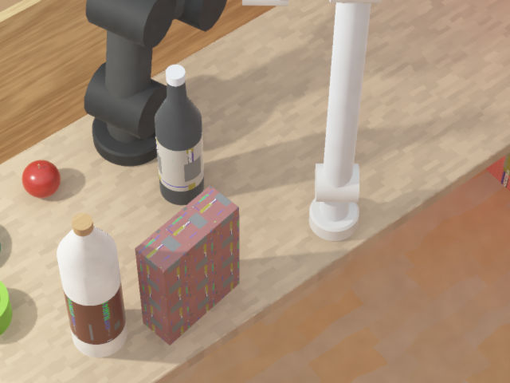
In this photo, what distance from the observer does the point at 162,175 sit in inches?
94.12

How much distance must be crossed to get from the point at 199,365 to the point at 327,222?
74.8 centimetres

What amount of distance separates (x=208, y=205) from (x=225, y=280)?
173 millimetres

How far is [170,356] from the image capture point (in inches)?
89.03

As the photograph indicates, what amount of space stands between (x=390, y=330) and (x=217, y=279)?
34.90 inches

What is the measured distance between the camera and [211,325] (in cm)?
229.6

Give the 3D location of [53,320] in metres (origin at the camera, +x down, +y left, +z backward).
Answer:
(0.207, 0.323, -2.299)

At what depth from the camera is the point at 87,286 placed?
209.0cm

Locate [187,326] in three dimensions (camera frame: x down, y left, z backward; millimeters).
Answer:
(215, 107, -2282)

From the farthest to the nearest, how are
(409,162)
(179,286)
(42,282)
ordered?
(409,162) > (42,282) > (179,286)

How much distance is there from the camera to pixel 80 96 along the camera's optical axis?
283.7cm

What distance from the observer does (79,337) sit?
7.298 ft

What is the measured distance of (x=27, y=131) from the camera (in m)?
2.802

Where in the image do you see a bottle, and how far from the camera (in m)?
[179, 142], 2.295 m

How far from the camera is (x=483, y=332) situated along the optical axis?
10.046 feet

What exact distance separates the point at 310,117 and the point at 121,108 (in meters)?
0.360

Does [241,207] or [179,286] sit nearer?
[179,286]

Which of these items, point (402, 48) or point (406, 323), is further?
point (406, 323)
